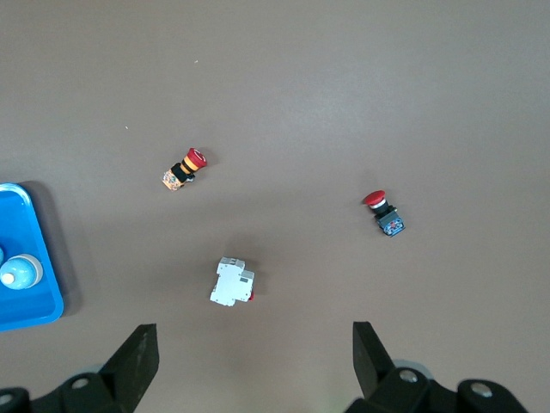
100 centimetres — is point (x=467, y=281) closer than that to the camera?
yep
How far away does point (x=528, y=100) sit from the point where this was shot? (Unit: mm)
559 millimetres
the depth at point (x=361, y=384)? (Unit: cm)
13.5 centimetres
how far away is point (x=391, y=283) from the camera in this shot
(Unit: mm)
620 millimetres
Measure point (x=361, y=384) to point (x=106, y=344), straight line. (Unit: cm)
66.9 centimetres
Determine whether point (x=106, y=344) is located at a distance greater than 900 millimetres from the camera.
nope
